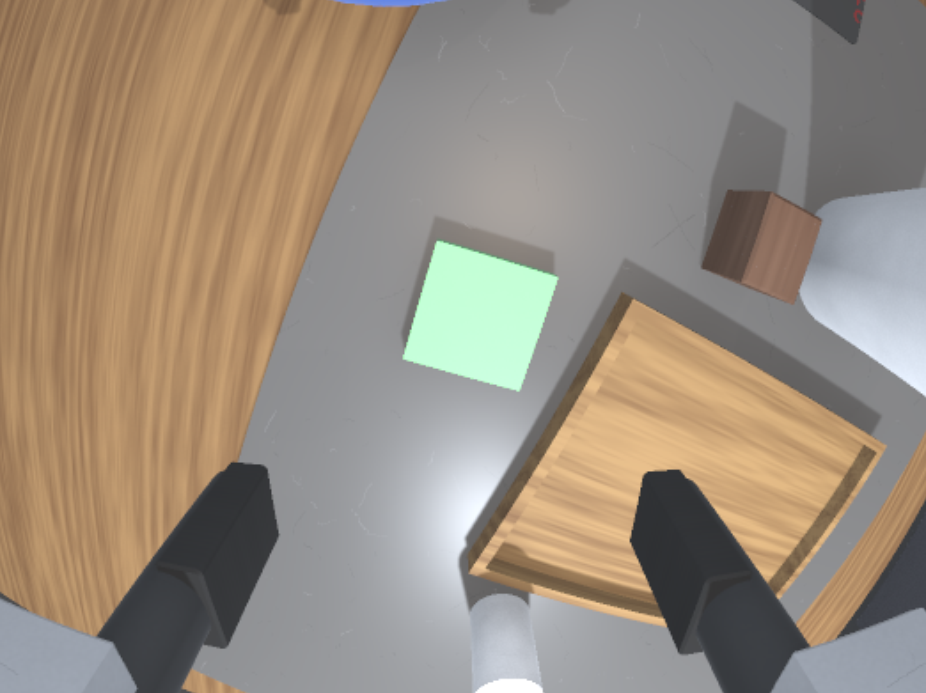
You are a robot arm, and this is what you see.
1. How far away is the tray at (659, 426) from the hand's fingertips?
Approximately 14.5 centimeters.
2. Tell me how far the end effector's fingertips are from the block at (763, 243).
Approximately 13.7 centimeters.
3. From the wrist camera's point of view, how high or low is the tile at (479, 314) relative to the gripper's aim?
Up by 0.9 centimeters.
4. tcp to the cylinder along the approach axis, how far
Approximately 7.1 centimeters.
